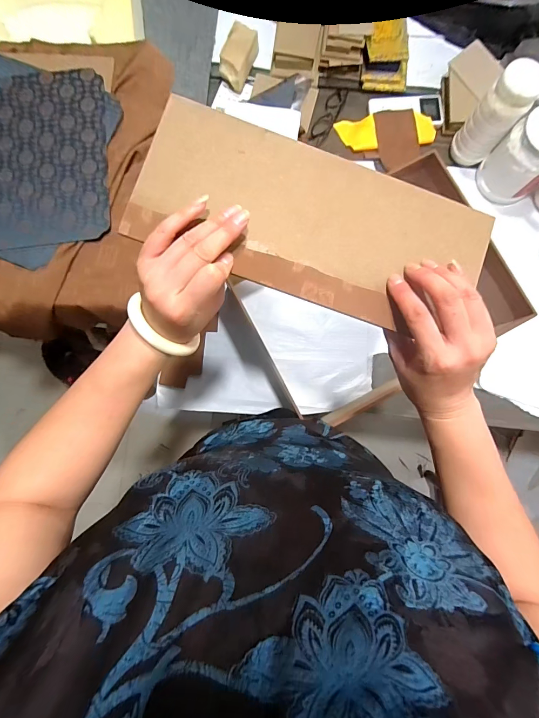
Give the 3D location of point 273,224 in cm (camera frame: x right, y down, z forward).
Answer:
(0.4, -11.8, 30.0)

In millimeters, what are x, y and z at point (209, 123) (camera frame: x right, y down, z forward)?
(-52, -205, 296)

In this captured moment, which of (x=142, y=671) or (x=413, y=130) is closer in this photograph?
(x=142, y=671)

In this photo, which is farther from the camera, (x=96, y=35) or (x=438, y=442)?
(x=96, y=35)

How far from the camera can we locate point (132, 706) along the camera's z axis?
0.426 feet

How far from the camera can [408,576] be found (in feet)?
0.628

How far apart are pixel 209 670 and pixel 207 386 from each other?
1.869 ft

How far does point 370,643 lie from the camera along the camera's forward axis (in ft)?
0.479

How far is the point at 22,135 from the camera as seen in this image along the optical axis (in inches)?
21.54

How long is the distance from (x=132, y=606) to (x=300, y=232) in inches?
11.23

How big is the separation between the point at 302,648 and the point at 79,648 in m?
0.100

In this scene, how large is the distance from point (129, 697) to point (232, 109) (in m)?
0.911

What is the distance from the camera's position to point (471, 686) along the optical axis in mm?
148

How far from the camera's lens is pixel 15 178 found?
21.19 inches

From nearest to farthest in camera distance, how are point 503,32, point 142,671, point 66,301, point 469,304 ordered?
point 142,671
point 469,304
point 66,301
point 503,32

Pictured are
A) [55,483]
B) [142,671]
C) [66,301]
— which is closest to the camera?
[142,671]

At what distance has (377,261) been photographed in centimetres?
30.5

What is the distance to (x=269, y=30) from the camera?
29.91 inches

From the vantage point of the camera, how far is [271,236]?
0.299 metres

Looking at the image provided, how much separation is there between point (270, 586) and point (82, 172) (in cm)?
62.1

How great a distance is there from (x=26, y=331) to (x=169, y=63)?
1.672 ft

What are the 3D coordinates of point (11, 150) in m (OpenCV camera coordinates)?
(-0.413, -0.334, 0.544)

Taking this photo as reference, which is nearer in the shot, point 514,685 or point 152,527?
point 514,685
